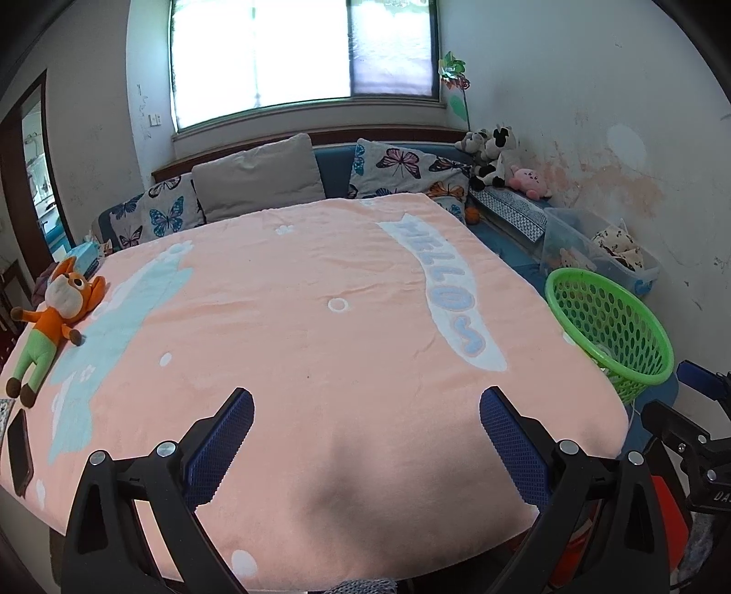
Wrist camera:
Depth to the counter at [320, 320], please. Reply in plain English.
About 32.3 cm from the camera.
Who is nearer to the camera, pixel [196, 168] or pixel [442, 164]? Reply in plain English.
The closer one is pixel [196, 168].
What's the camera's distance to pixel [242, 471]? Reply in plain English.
The depth is 18.5 cm.
